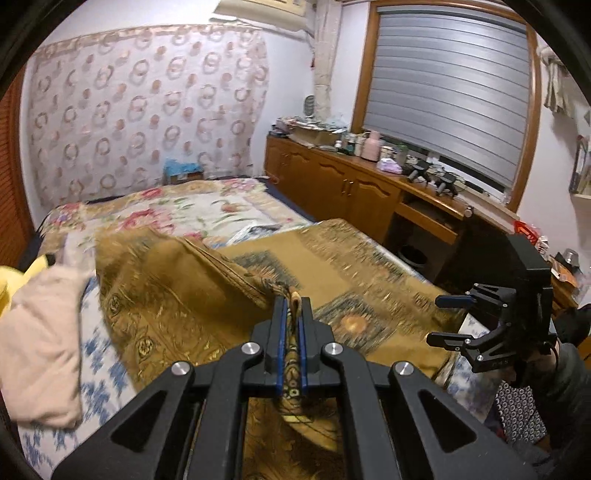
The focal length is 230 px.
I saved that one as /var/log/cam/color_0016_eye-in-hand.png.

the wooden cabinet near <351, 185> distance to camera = 1.46 m.
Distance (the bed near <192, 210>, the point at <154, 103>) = 1.21 m.
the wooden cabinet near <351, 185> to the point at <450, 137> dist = 0.86 m.
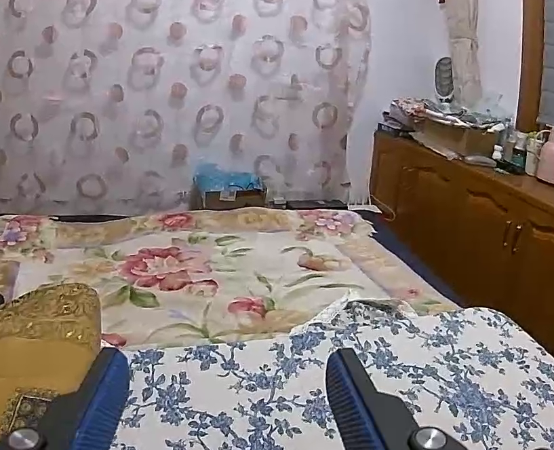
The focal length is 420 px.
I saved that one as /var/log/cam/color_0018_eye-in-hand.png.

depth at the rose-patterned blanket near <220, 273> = 1.14 m.
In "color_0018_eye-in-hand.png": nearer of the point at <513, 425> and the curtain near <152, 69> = The point at <513, 425>.
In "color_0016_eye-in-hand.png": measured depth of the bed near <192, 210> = 1.05 m.
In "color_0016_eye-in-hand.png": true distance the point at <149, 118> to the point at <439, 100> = 2.26 m.
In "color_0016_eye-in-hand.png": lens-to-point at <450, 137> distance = 1.19 m.
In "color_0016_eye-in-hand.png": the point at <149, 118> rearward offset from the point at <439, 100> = 0.23 m.
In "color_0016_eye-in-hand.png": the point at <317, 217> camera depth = 1.84 m.
